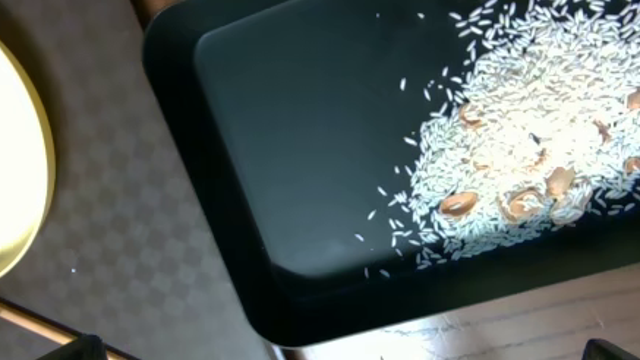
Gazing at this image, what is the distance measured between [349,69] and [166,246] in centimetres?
15.4

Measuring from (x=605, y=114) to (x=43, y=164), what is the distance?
324 mm

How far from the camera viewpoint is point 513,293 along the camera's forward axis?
0.244 m

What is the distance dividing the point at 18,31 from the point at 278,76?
6.01 inches

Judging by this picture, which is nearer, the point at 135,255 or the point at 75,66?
the point at 75,66

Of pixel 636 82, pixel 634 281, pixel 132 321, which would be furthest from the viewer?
pixel 132 321

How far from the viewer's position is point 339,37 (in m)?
0.258

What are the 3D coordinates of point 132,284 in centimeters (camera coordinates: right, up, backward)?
(-12.0, -6.7, -30.5)

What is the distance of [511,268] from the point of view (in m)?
0.260

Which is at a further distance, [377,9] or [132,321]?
[132,321]

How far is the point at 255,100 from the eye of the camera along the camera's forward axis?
27.0 cm

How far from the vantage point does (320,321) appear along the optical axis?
0.905ft

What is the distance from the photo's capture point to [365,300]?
279mm

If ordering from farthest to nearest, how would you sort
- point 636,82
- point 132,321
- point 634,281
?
1. point 132,321
2. point 634,281
3. point 636,82

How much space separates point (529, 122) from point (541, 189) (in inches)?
1.50

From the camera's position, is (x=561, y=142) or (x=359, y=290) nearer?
(x=561, y=142)

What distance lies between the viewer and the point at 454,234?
271 mm

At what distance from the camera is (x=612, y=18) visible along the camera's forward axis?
0.780ft

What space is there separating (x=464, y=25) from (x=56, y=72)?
231 mm

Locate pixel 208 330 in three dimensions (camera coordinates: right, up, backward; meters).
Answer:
(-0.072, -0.097, -0.305)

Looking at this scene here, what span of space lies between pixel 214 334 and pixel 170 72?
16.4cm

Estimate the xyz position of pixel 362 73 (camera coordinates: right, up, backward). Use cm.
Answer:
(2.3, 5.7, -26.0)

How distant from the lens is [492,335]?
0.286m
